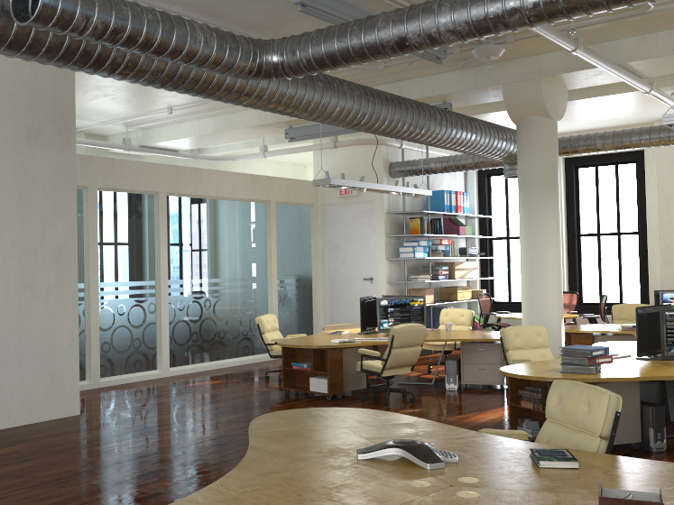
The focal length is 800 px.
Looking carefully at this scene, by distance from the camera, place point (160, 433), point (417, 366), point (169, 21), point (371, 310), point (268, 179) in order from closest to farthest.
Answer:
point (169, 21)
point (160, 433)
point (371, 310)
point (417, 366)
point (268, 179)

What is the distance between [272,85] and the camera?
24.9 ft

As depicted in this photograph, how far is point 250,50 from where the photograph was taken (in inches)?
258

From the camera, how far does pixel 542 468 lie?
422 cm

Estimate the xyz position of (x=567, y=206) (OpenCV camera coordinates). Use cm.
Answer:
(478, -97, 1781)

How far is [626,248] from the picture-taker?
76.7ft

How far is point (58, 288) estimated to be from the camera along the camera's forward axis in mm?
9273

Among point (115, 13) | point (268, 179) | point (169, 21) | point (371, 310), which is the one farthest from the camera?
point (268, 179)

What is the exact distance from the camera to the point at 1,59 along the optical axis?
869 cm

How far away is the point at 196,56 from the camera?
6.09m

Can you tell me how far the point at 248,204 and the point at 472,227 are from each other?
20.0ft

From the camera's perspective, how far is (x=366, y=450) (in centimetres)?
437

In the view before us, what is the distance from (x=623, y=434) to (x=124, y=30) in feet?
18.9

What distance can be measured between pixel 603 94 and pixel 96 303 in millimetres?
8388

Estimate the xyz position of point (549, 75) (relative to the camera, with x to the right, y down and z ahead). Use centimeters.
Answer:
(267, -226, 1070)

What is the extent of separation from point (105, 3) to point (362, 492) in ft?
11.8

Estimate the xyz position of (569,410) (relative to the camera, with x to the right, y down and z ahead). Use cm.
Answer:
(141, 97, 521)

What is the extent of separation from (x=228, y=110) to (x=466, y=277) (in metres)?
6.51

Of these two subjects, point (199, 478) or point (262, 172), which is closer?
point (199, 478)

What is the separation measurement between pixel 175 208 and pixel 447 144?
15.7 ft

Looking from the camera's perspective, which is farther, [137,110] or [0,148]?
[137,110]

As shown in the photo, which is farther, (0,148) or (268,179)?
(268,179)

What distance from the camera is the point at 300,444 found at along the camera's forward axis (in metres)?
4.70
